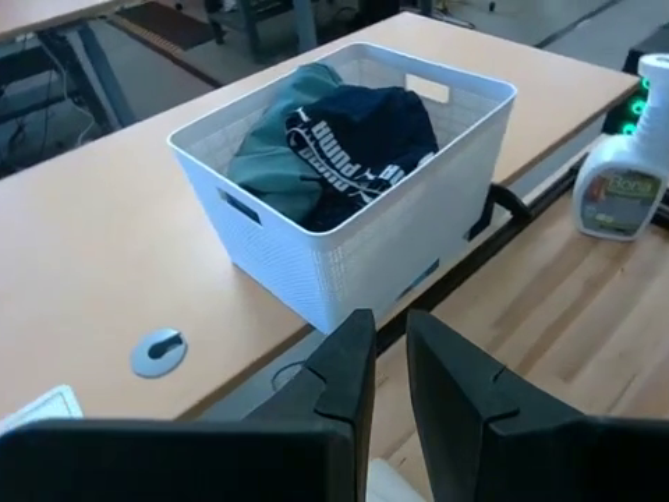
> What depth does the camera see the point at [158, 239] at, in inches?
I'd estimate 31.2 in.
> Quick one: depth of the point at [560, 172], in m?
About 0.777 m from the camera.
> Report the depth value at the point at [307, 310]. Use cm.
58.6 cm or so.
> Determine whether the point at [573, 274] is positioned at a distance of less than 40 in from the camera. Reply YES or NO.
YES
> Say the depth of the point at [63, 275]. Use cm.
Estimated at 75.4 cm.
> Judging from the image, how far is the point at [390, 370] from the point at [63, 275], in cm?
Around 56.1 cm, point to point.
